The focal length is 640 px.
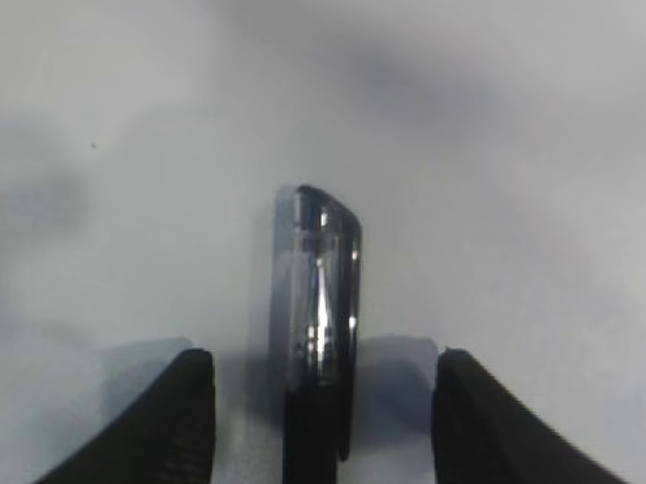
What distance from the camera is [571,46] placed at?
0.127 meters

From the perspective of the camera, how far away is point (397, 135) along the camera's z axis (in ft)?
0.411

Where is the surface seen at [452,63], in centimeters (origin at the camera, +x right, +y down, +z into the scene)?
(2.5, -3.5, 12.6)

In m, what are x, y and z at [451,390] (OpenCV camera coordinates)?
(0.021, 0.024, 0.106)

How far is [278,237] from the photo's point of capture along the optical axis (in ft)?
0.407

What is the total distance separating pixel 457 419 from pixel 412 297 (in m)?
0.028

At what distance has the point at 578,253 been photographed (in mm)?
126

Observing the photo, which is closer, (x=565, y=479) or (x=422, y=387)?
(x=565, y=479)

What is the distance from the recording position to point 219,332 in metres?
0.123

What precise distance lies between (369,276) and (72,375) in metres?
0.059

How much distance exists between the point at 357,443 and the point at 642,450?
54mm

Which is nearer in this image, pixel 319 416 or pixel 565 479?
pixel 565 479

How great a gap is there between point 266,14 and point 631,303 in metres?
0.090

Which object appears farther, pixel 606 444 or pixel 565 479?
pixel 606 444

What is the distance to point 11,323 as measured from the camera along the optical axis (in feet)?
0.399

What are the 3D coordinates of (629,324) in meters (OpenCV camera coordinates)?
(0.059, 0.016, 0.126)

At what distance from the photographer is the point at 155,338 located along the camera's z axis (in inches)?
4.83

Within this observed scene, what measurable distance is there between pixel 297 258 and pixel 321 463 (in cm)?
3.7

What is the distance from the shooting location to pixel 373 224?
0.409ft

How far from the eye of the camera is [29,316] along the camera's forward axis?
122 mm

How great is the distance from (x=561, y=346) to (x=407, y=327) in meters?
0.030
